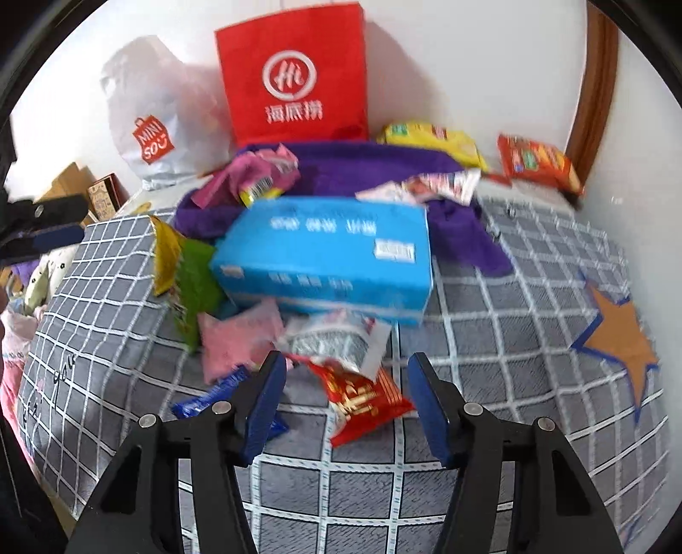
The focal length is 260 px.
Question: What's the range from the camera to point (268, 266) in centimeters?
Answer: 16.8 cm

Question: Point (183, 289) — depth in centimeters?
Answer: 17.8 cm

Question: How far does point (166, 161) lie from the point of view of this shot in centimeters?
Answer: 36.1 cm

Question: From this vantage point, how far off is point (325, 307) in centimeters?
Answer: 19.1 cm

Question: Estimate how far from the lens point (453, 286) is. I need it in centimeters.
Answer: 22.0 cm

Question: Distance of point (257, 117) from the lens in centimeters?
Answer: 35.1 cm

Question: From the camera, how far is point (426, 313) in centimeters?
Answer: 20.4 cm

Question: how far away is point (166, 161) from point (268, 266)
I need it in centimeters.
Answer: 40.9 cm

